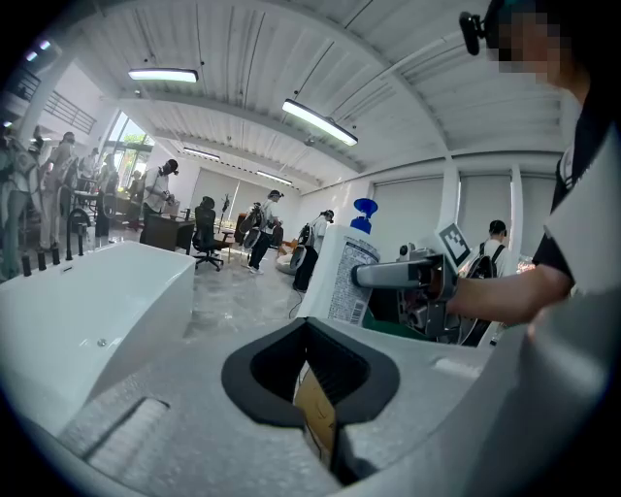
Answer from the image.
Q1. What's the z-distance of the point at (x=269, y=235) from the camera (meters)? Leave out the unit.
A1. 2.86

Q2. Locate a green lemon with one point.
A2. No green lemon in this image

Q3. Does this frame include the office chair? Reply YES or NO.
A3. YES

Q4. Based on this photo, what's the distance between the point at (x=207, y=277) and the point at (x=329, y=265) (meters)? Leave out the unit.
A4. 2.44

